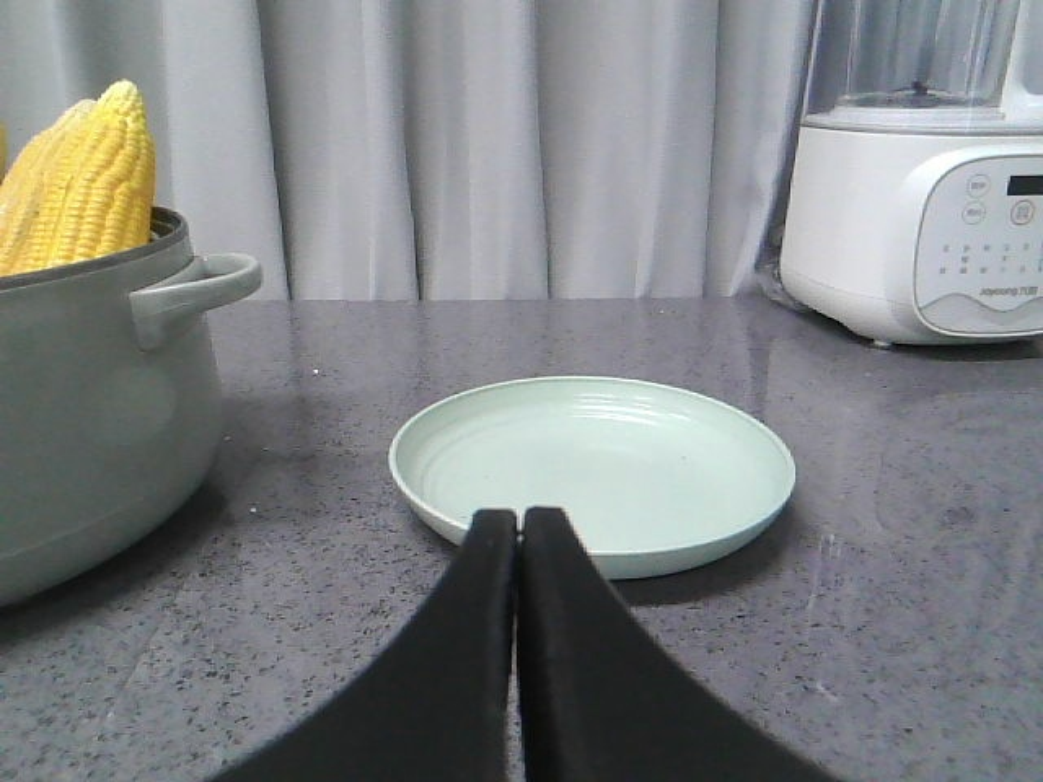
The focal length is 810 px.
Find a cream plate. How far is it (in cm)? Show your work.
Pixel: (664, 476)
Edge pixels: (402, 427), (776, 513)
Size in the image = sqrt((776 - 402)^2 + (513 - 427)^2) = 384 px
Real size: about 19.6 cm
Depth = focal length * real size / size in the image = 810 * 19.6 / 384 = 41.3 cm
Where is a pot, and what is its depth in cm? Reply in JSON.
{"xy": [110, 386], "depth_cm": 31.9}
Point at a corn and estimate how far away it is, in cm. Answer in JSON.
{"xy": [77, 191], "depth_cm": 37.5}
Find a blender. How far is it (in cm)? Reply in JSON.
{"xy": [915, 237], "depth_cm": 58.8}
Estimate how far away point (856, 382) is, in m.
0.583
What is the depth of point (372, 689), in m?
0.072
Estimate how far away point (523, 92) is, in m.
0.731
